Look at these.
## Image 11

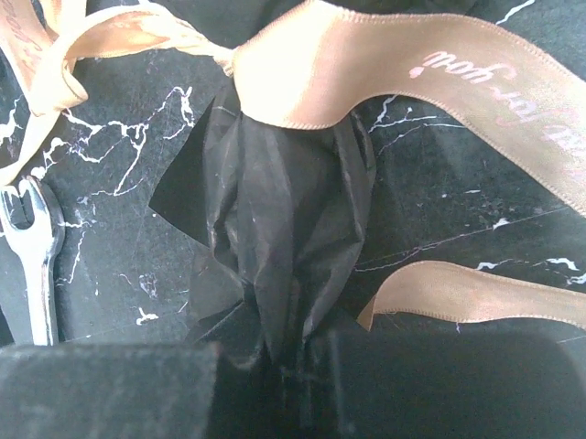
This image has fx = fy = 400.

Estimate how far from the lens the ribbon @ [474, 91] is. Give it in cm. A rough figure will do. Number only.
11

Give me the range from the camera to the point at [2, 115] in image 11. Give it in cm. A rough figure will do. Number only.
22

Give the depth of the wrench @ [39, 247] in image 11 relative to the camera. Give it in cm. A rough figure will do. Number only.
22

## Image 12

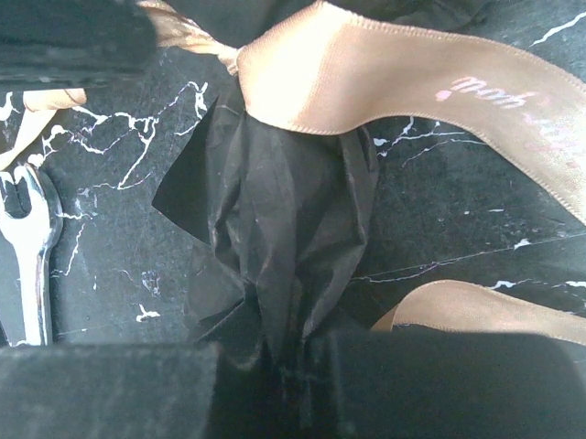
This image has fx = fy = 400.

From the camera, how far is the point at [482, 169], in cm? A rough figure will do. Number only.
12

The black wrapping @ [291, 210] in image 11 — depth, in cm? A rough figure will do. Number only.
9

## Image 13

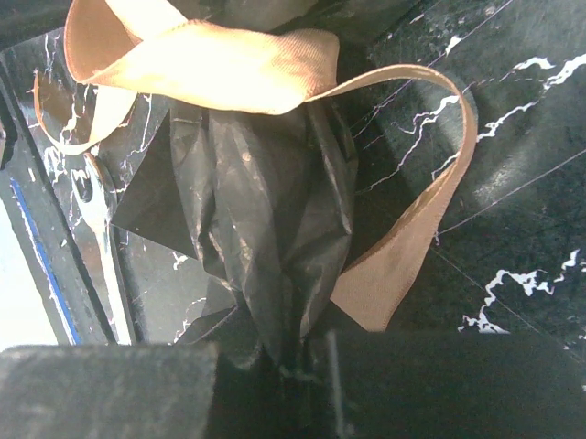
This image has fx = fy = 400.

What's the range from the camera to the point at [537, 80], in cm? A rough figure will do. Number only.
9

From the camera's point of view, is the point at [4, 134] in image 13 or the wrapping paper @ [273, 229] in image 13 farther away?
point at [4, 134] in image 13

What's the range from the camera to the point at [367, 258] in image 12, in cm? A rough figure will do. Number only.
14

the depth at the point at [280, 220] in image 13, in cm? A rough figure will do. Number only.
8

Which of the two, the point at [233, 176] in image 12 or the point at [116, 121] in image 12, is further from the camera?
point at [116, 121] in image 12

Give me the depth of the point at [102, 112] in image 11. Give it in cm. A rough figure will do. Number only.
19

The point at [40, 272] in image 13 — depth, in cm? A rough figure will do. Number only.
39

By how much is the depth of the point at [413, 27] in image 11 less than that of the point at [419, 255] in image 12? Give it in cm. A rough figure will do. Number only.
4

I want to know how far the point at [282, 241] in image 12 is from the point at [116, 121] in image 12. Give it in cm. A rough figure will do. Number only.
13

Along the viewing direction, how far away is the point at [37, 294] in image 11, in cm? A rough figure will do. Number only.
23

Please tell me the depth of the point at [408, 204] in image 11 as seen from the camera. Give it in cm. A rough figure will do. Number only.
13

